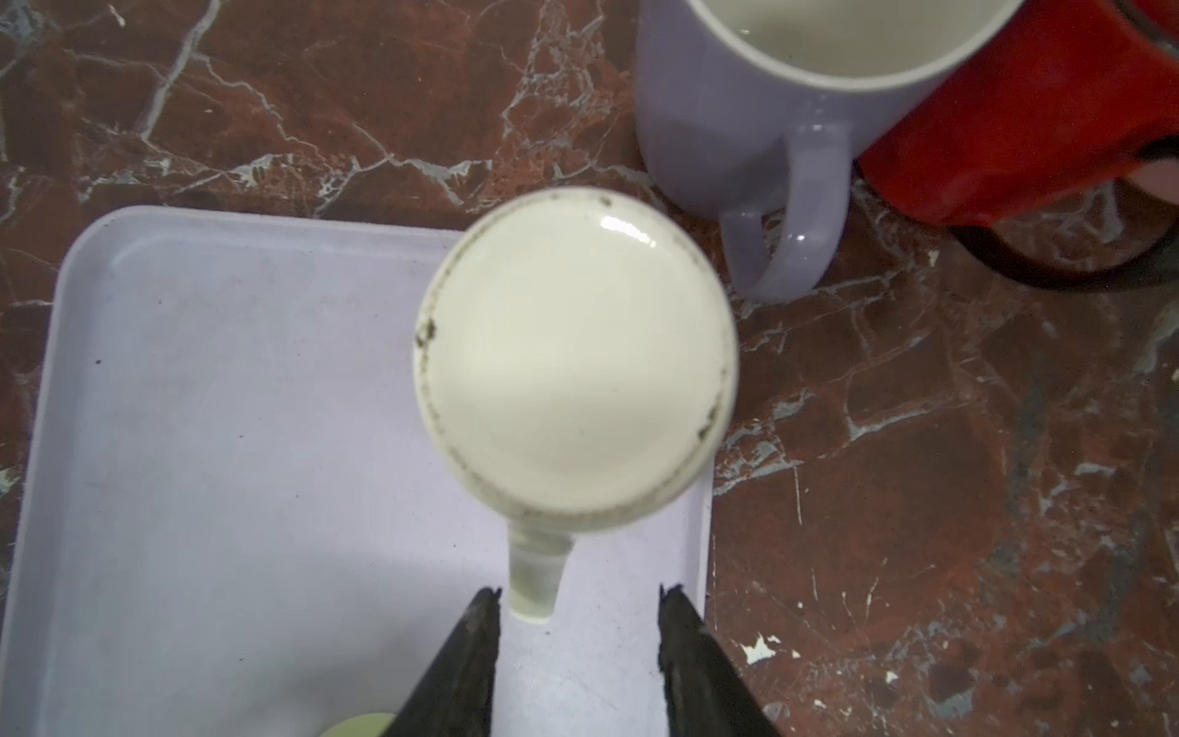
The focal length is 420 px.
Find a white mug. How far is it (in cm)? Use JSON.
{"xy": [575, 351], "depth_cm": 7.0}
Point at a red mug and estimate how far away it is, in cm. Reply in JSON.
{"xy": [1054, 113], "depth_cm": 10.8}
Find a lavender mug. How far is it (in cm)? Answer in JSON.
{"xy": [775, 85], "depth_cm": 9.3}
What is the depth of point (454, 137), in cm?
18.2
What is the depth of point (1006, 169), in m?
0.128
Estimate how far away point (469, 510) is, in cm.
17.0
